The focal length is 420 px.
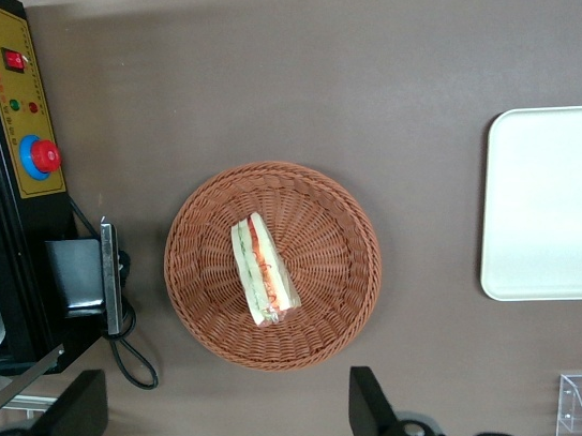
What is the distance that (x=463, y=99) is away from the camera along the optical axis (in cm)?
56.0

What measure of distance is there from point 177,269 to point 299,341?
0.666ft

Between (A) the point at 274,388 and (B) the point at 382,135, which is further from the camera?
(A) the point at 274,388

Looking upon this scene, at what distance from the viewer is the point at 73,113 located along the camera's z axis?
0.587m

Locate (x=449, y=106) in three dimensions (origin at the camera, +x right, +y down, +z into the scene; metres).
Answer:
(0.211, -0.148, 0.562)

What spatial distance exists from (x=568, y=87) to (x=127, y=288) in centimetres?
67.6

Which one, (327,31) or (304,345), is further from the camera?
(304,345)

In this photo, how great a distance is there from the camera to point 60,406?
0.113m

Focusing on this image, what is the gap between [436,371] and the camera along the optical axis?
628mm

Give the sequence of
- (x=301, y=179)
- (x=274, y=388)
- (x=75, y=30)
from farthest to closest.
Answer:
(x=274, y=388)
(x=75, y=30)
(x=301, y=179)

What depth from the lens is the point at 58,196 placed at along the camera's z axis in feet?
1.898

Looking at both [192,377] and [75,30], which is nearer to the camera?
[75,30]

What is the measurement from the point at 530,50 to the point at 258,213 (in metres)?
0.412

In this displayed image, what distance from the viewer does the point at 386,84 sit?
561 mm

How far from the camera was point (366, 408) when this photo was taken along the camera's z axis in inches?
4.72

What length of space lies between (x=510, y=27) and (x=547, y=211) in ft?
0.813

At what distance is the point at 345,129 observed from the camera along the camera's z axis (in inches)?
22.58

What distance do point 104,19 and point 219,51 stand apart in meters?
0.162

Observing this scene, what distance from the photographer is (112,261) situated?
53.8 centimetres

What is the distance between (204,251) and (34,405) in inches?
15.47

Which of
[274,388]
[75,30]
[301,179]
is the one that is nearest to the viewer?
[301,179]

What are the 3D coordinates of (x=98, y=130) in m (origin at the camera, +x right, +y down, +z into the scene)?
(-0.275, -0.125, 0.589)

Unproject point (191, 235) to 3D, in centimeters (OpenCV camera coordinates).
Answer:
(-13.9, 2.4, 57.5)
